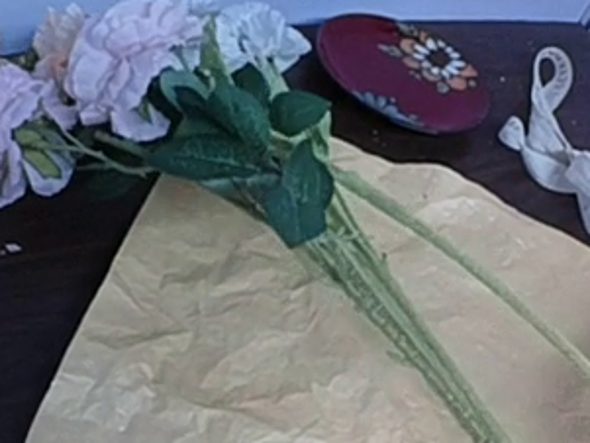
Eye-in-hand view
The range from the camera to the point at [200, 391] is 313 mm.
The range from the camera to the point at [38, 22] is 447 mm.
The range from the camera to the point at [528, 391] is 371 mm.
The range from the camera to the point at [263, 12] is 477 mm.
